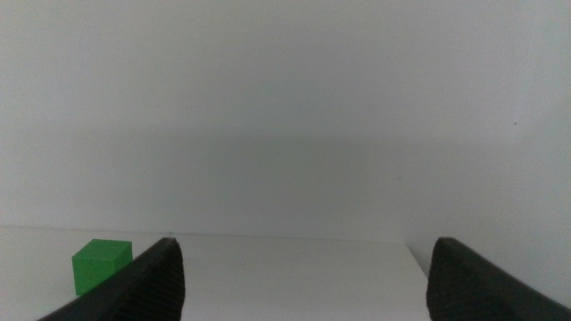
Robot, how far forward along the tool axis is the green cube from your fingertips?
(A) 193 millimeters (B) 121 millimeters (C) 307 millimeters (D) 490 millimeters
(C) 307 millimeters

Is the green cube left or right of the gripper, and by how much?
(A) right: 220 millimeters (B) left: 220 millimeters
(B) left: 220 millimeters

